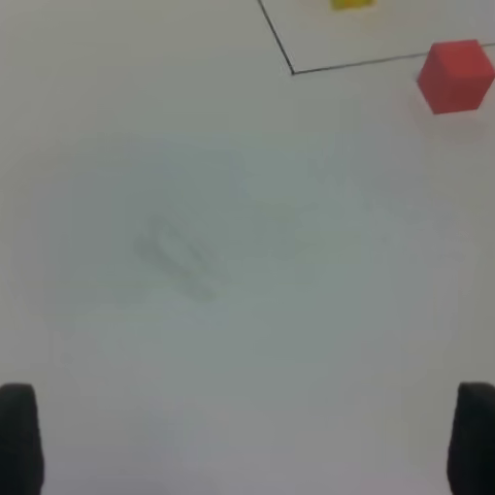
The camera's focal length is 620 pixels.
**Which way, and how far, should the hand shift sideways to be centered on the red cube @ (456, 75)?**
right: 0.152 m

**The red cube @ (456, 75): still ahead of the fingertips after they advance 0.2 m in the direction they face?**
yes

